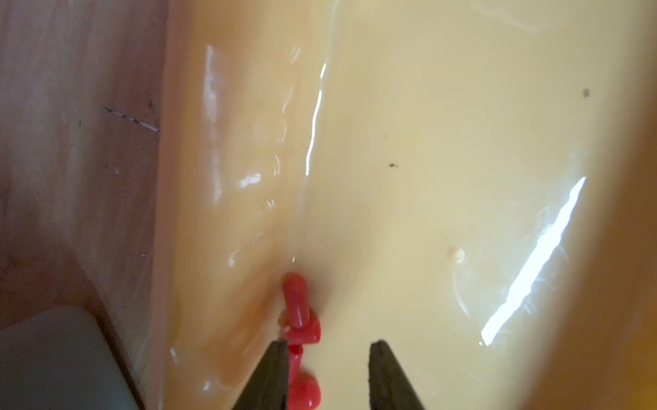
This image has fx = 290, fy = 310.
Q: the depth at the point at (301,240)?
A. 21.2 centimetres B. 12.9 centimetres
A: B
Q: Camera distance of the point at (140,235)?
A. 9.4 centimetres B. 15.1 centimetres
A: B
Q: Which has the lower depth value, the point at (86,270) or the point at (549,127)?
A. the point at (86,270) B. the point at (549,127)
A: B
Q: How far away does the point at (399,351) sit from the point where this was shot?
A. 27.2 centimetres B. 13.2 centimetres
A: B
